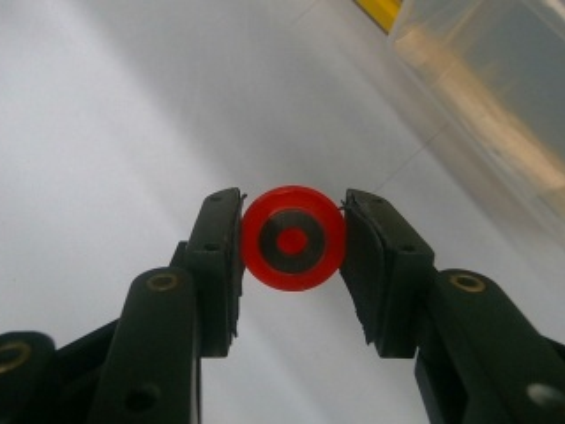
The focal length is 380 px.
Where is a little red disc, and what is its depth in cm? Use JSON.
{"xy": [292, 219], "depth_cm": 8.8}
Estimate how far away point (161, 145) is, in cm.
24.9
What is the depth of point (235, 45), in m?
0.26
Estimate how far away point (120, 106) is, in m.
0.25
